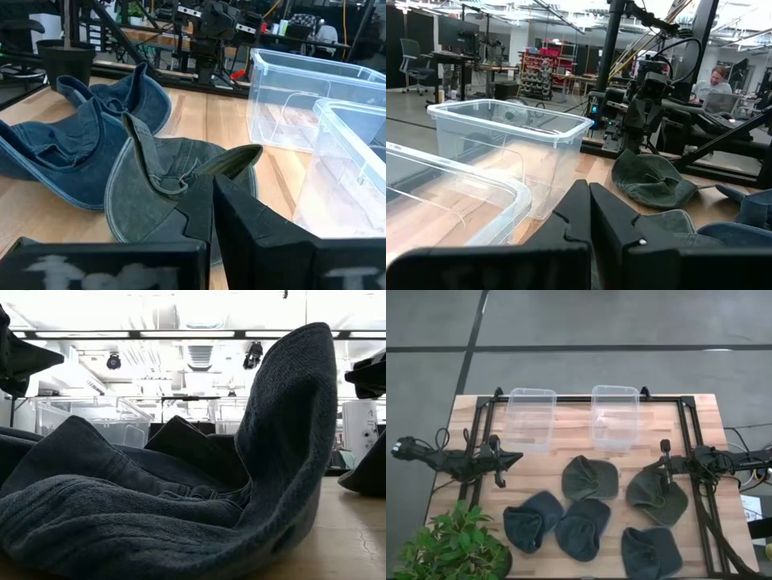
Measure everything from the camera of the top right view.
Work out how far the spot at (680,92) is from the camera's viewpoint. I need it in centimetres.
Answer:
115.9 cm.
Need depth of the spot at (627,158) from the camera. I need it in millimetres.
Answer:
586 mm.
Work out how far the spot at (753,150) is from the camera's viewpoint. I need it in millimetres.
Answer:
728 mm.
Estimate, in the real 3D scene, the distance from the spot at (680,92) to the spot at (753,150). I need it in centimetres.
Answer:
49.7 cm.
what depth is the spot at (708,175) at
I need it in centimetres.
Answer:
72.4 cm.
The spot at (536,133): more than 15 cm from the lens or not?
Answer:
Yes.
